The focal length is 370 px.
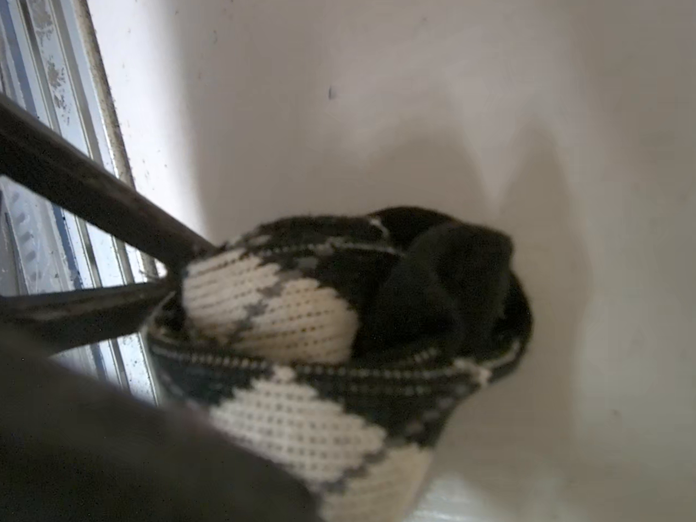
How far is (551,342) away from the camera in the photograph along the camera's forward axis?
85 millimetres

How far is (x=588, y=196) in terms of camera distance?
7.9 cm

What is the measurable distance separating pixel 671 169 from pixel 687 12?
2.4 centimetres

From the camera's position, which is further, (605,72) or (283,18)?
(283,18)

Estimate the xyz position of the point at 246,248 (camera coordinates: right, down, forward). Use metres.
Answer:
(-0.018, -0.002, 0.065)

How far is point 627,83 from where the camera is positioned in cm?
7.4

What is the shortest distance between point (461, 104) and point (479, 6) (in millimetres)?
18

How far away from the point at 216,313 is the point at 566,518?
3.55 inches

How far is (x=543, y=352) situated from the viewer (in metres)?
0.087

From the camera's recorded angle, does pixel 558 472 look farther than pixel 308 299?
Yes

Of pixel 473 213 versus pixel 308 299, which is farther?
pixel 473 213

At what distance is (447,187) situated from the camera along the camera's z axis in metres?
0.090

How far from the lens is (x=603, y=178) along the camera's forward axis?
0.077 metres

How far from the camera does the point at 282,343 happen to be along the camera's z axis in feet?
0.200

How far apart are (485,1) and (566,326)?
65 millimetres

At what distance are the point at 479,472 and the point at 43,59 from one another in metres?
0.240

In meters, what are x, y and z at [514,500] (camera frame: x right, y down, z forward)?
(0.040, 0.055, 0.095)

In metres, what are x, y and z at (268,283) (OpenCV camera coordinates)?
(-0.014, 0.004, 0.061)

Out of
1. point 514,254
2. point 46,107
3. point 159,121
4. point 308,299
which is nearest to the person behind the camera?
point 308,299

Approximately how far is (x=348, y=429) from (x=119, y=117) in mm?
158

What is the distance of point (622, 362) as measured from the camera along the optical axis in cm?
8.0

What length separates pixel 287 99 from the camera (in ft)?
0.350

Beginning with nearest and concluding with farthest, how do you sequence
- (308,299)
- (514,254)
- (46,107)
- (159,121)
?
(308,299)
(514,254)
(159,121)
(46,107)
